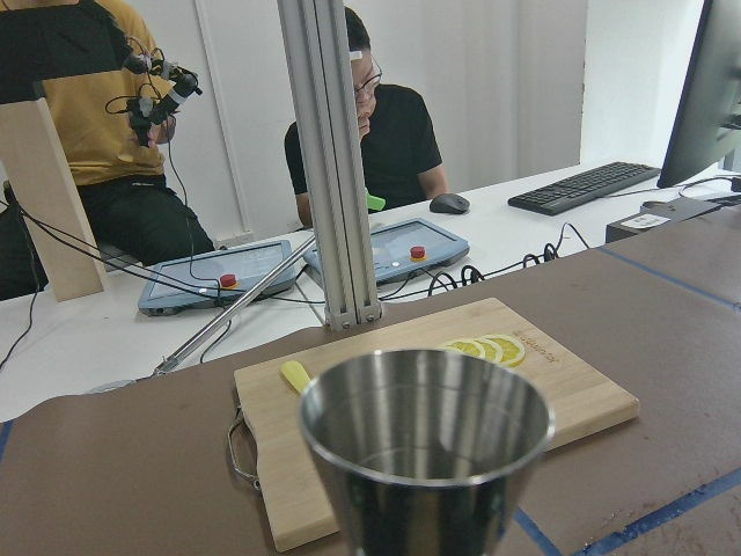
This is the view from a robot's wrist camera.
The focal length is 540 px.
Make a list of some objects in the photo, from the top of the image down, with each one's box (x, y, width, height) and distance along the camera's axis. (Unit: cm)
black computer monitor: [658, 0, 83, 188], 94.2 cm
aluminum extrusion post: [278, 0, 103, 330], 53.6 cm
wooden board: [0, 97, 107, 204], 101.7 cm
black keyboard: [508, 162, 152, 53], 130.8 cm
black computer mouse: [430, 192, 40, 22], 135.0 cm
black box: [606, 197, 115, 46], 102.6 cm
wooden cutting board: [235, 298, 404, 253], 47.9 cm
lemon slice: [476, 334, 50, 33], 56.0 cm
lemon slice: [475, 337, 30, 26], 55.1 cm
lemon slice: [440, 338, 46, 20], 55.8 cm
yellow knife handle: [280, 360, 31, 34], 55.9 cm

